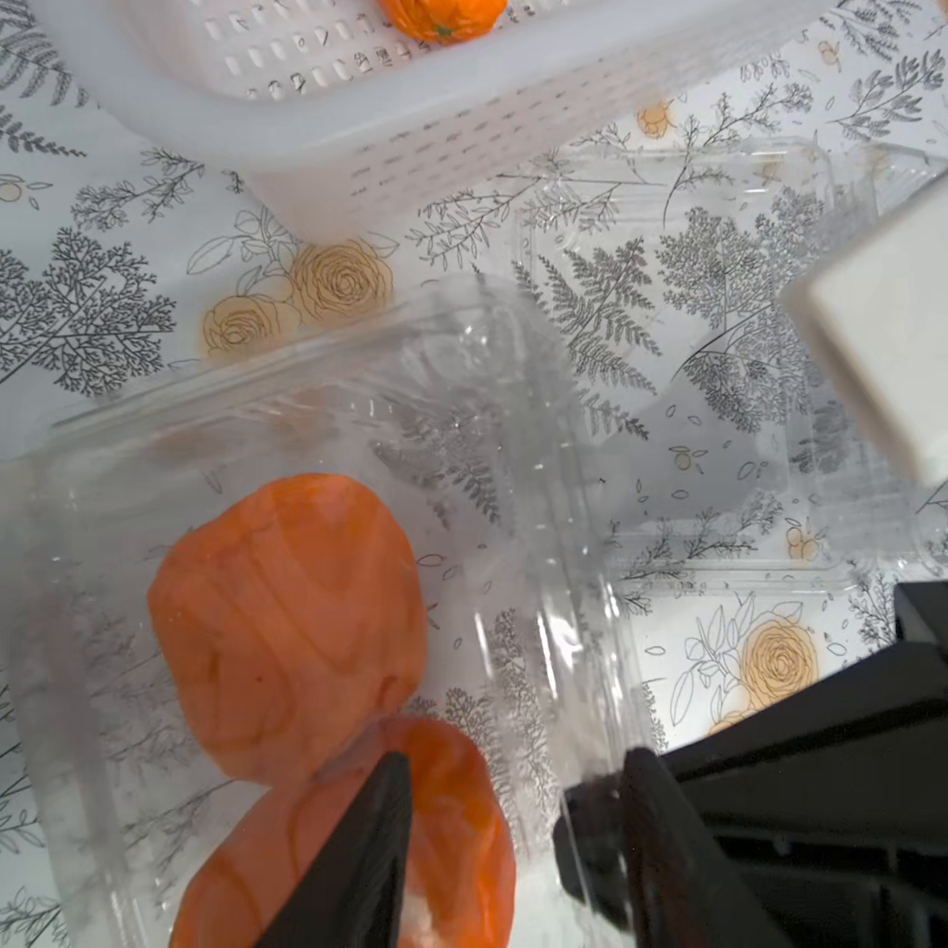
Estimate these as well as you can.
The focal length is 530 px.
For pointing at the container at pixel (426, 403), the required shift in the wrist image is up.
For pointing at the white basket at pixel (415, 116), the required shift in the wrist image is up.
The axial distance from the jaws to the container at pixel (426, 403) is 14 centimetres.
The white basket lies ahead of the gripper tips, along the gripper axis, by 7 centimetres.
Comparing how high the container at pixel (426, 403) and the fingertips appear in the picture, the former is higher.
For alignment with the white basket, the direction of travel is left.
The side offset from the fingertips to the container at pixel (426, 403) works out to 3 centimetres left.
